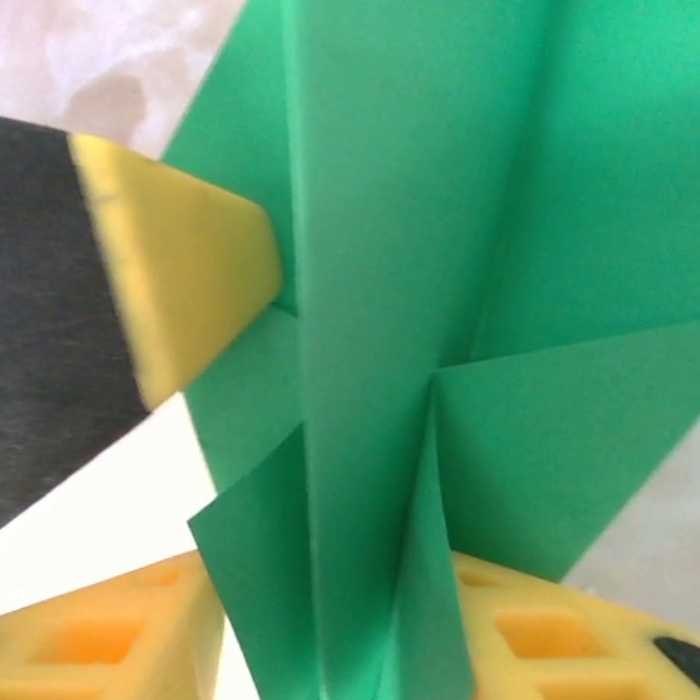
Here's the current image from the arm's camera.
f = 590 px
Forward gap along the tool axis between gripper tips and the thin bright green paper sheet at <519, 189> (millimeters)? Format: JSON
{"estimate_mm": 30}
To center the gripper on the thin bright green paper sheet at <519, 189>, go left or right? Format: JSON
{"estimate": "right"}
